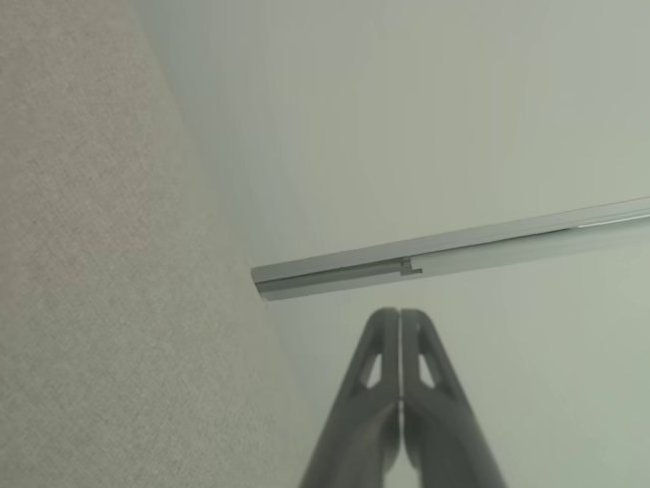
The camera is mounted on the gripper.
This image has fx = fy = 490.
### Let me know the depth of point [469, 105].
626 mm

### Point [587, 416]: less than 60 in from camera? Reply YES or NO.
YES

